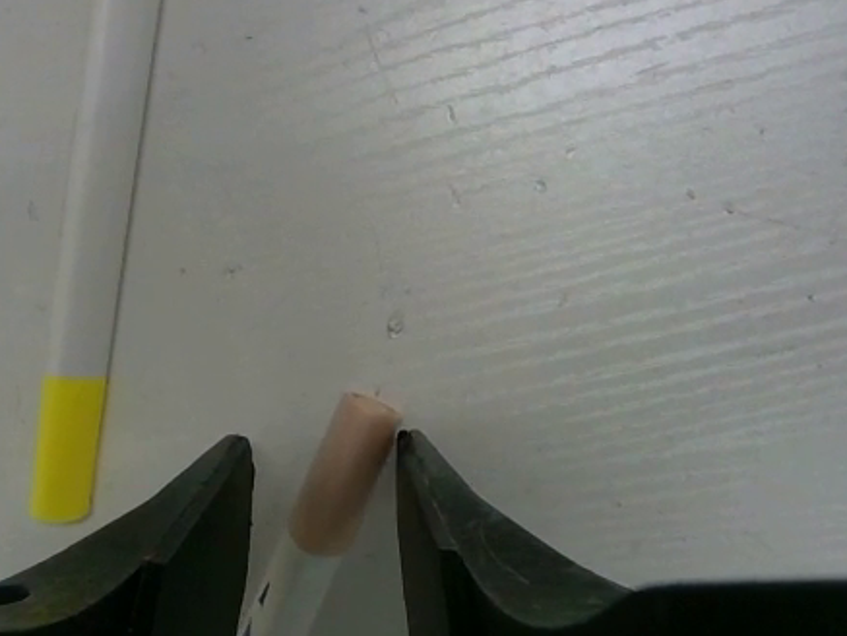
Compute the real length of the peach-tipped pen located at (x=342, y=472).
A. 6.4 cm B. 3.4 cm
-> B
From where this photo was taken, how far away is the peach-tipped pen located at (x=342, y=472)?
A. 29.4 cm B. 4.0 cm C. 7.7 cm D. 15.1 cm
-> D
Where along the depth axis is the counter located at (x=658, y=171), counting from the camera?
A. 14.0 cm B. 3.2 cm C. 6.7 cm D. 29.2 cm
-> A
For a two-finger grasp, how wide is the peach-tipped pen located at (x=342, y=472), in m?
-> 0.013 m
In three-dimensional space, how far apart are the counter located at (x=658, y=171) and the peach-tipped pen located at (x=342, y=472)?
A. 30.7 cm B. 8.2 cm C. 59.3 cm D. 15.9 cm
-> B
